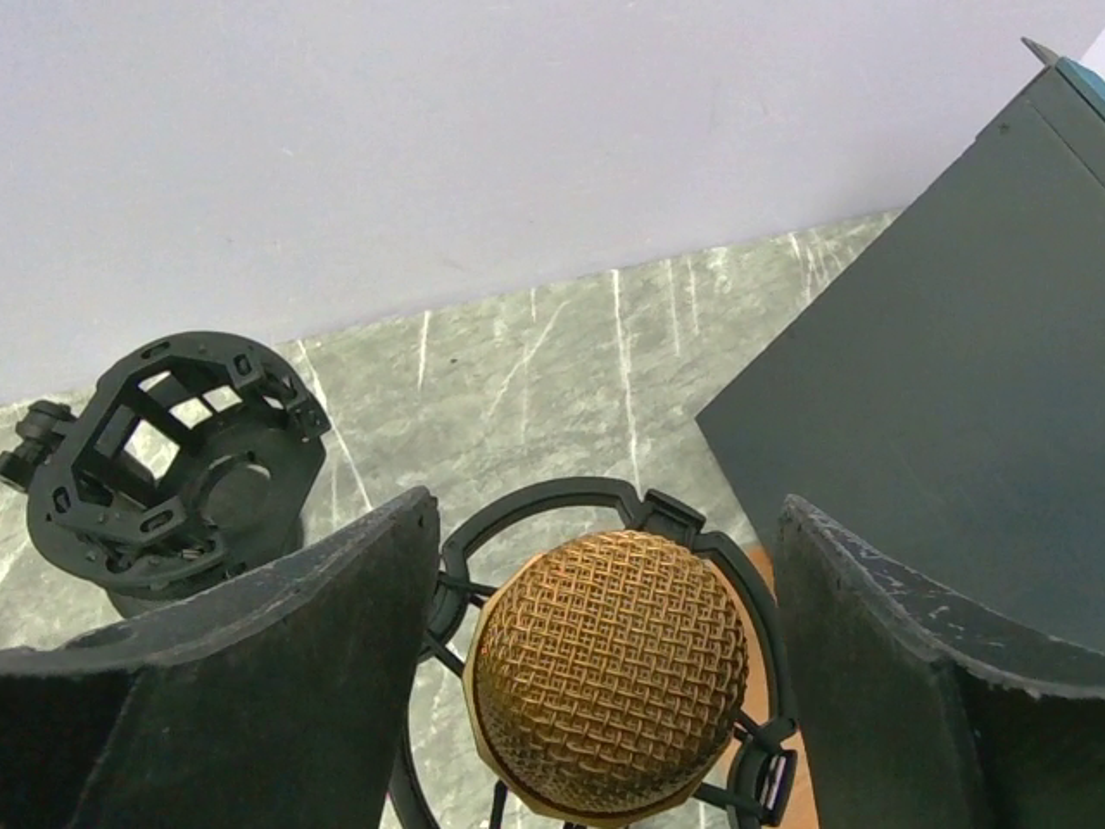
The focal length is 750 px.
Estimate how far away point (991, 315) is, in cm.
35.3
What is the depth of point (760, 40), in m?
0.45
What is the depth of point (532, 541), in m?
0.49
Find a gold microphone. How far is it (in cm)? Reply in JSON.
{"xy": [605, 665], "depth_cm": 11.0}
